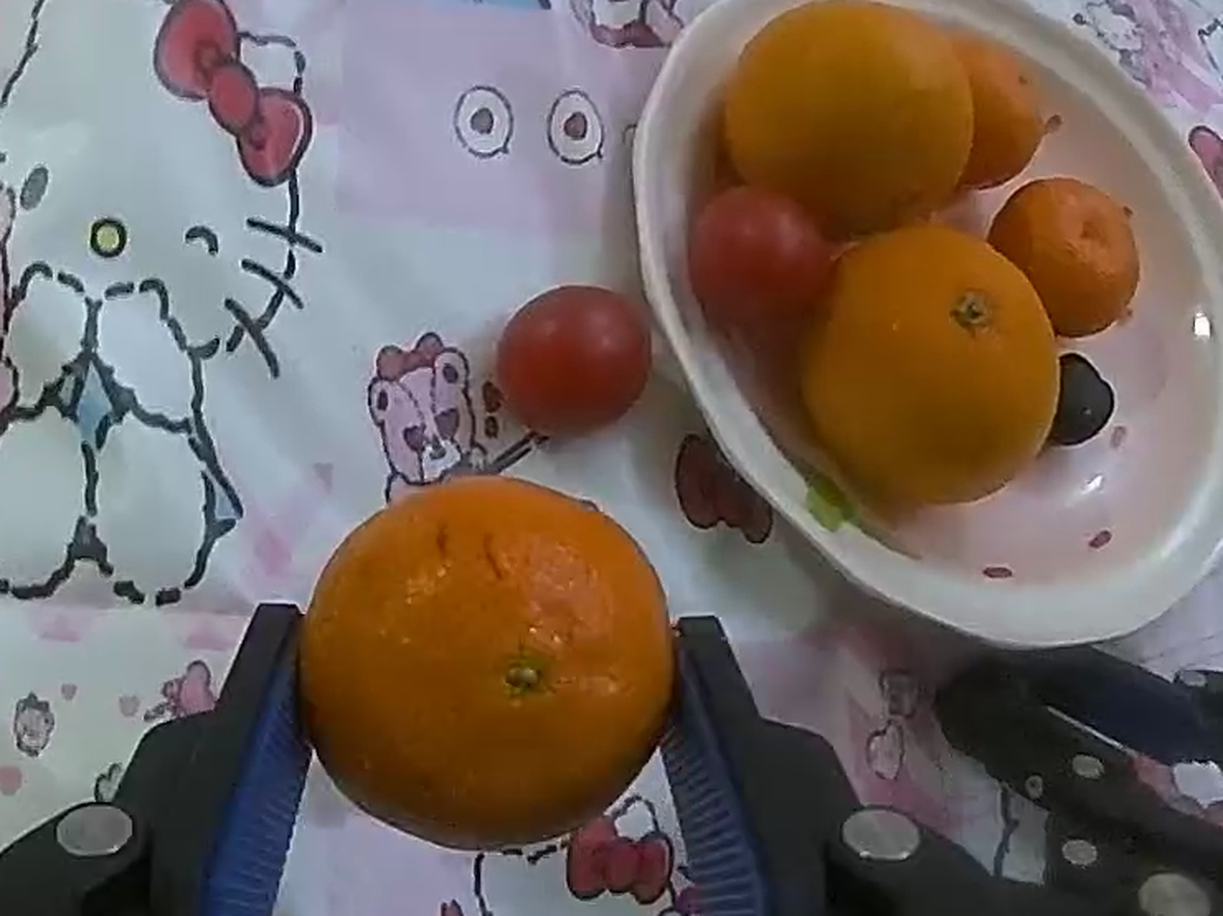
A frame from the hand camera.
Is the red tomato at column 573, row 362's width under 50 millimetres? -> Yes
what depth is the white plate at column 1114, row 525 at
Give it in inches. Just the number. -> 9.0
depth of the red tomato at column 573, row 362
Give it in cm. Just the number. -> 20.2
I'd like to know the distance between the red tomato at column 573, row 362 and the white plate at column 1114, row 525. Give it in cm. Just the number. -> 15.7
